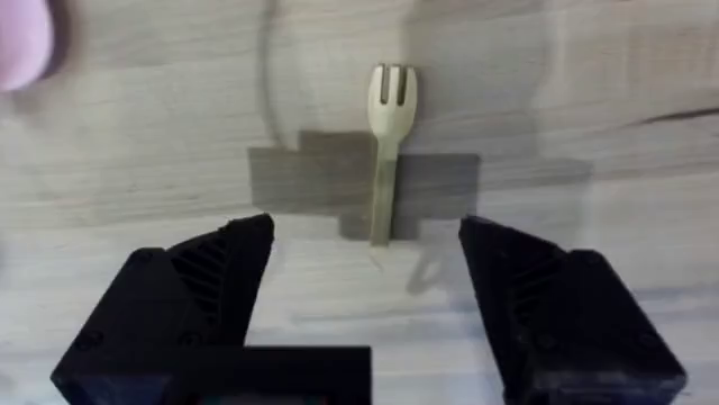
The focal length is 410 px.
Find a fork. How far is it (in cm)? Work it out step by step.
Location: (385, 143)
Endpoints: (382, 246), (395, 64)
Apparent size = sqrt((395 - 382)**2 + (246 - 64)**2) = 182 px
True size ~ 10.6 cm
Distance from the camera = focal length * true size / apparent size = 410 * 10.6 / 182 = 23.9 cm
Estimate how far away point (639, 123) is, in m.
0.213
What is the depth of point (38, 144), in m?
0.238
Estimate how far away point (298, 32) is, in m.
0.203
